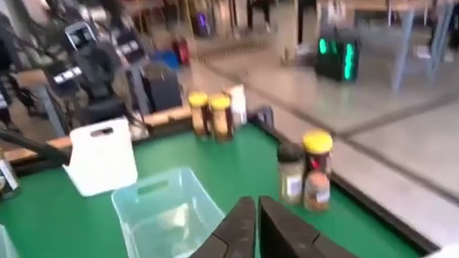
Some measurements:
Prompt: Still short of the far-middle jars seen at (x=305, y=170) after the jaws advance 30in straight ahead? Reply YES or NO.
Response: NO

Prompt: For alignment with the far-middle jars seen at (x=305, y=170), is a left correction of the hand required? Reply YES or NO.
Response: NO

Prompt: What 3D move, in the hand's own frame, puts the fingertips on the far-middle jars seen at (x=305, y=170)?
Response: 5.1in to the right, 5.6in down, 15.0in forward

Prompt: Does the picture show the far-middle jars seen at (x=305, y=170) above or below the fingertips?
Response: above

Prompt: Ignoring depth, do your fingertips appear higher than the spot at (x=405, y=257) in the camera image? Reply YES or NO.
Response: YES

